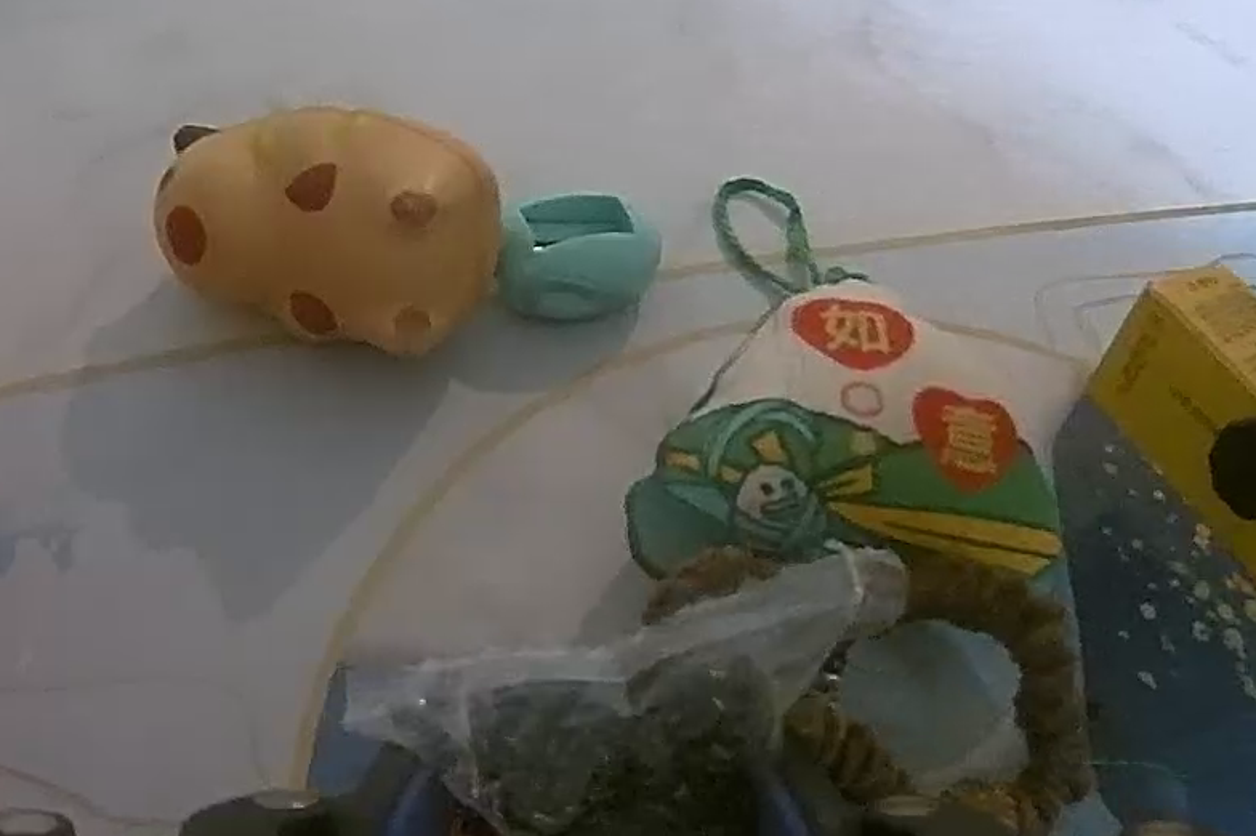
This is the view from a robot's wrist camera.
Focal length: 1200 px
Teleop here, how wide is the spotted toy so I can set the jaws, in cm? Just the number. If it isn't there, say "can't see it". 4.8
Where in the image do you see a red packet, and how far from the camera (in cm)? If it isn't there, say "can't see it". can't see it
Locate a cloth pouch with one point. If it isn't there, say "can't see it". (857,431)
